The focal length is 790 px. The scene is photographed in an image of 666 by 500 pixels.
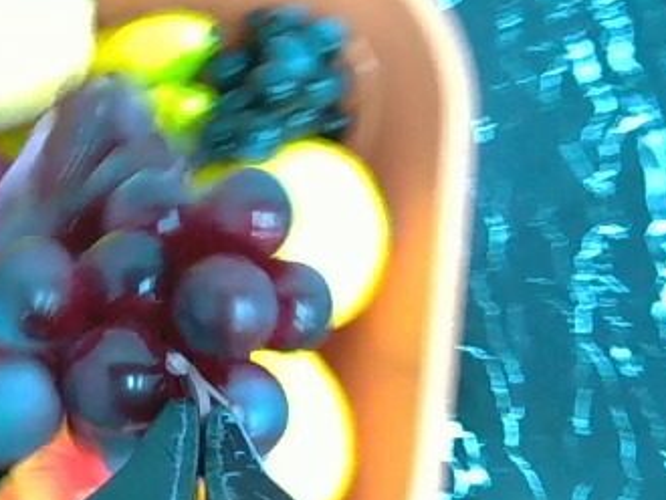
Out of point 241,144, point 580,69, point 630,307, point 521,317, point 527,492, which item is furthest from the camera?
point 580,69

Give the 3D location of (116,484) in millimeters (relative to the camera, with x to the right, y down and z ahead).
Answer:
(-28, 30, 97)

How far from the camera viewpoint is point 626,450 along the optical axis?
49.5 cm

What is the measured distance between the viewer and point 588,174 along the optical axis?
54.7cm

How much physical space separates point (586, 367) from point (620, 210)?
113 millimetres

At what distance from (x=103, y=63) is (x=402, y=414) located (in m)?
0.181

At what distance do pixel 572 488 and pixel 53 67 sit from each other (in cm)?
36.9

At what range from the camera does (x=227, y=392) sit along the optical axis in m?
0.145

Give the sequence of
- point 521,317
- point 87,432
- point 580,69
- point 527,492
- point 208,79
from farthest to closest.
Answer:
point 580,69 > point 521,317 > point 527,492 > point 208,79 > point 87,432

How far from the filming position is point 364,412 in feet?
0.958

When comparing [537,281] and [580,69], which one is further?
[580,69]

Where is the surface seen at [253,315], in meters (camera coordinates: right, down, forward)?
(-0.015, 0.012, 0.148)

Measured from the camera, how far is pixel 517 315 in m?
0.493

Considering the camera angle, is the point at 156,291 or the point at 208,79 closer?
the point at 156,291

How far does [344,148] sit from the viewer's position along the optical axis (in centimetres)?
35.6

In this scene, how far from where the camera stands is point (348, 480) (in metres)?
0.281

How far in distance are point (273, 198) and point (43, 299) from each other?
5.2 centimetres

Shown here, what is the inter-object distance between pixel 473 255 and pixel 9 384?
38.3 cm

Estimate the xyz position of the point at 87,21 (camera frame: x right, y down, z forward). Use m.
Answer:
(-0.095, -0.089, 0.303)

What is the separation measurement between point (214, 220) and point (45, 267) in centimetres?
3.6

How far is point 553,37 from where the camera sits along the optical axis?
57.1 centimetres

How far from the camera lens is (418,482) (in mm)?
252

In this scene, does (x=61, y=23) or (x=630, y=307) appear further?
(x=630, y=307)
